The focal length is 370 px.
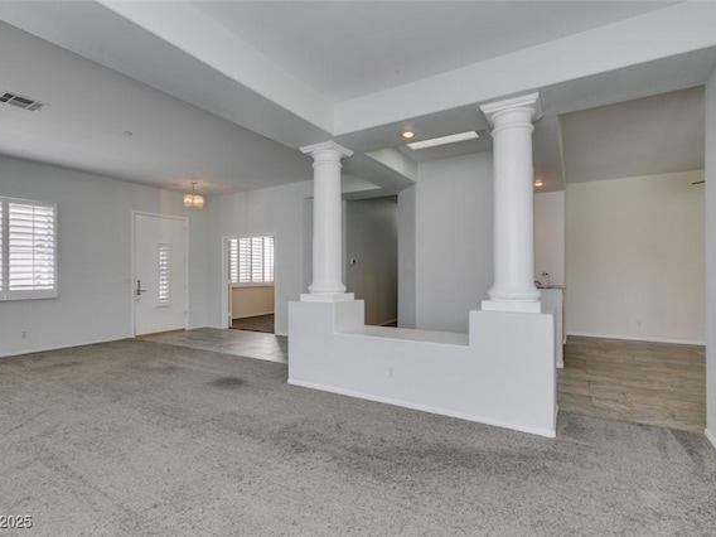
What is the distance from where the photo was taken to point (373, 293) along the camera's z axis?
8.22m

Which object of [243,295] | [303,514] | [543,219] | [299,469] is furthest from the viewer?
[243,295]

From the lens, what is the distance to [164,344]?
617cm

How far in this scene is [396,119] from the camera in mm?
3311

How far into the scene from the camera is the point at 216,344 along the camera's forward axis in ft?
20.3

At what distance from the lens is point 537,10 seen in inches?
92.1

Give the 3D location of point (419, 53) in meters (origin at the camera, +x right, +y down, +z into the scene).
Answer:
(0.47, -1.64, 2.81)

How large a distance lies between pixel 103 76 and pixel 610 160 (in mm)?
6350

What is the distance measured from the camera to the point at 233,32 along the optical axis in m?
2.59

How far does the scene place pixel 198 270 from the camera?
8.05 m

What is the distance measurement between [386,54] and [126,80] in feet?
7.30

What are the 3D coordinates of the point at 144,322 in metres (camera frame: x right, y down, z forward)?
(-4.02, 1.01, 7.03)

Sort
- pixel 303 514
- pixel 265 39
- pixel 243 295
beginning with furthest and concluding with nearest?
pixel 243 295, pixel 265 39, pixel 303 514

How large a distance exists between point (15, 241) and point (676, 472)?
305 inches

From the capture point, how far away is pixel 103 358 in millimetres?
5230

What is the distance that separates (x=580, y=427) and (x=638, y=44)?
108 inches

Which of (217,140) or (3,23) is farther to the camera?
(217,140)

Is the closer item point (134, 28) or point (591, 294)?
point (134, 28)

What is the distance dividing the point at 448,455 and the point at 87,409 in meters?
3.12

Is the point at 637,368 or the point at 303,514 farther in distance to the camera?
the point at 637,368

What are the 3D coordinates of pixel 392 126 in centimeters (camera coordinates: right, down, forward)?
(32, -132, 343)

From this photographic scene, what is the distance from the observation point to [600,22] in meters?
2.45

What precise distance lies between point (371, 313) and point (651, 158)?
5.49m
